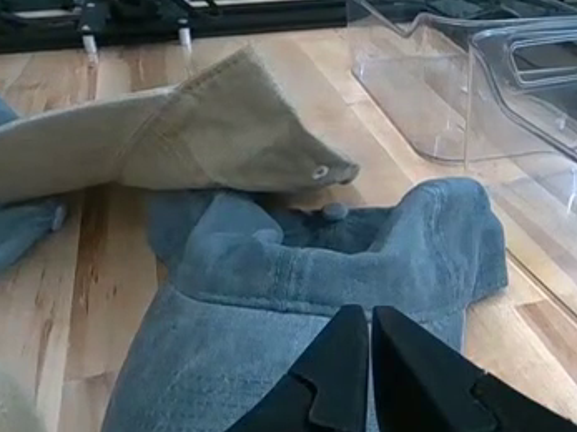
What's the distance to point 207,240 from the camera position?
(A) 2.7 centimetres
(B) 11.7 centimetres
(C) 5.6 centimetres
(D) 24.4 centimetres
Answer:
D
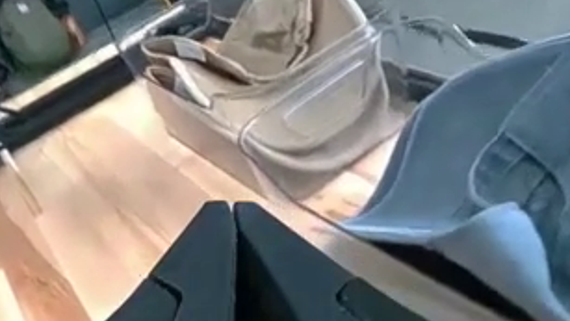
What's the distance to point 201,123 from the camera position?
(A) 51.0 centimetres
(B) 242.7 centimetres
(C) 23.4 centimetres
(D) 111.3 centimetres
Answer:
A
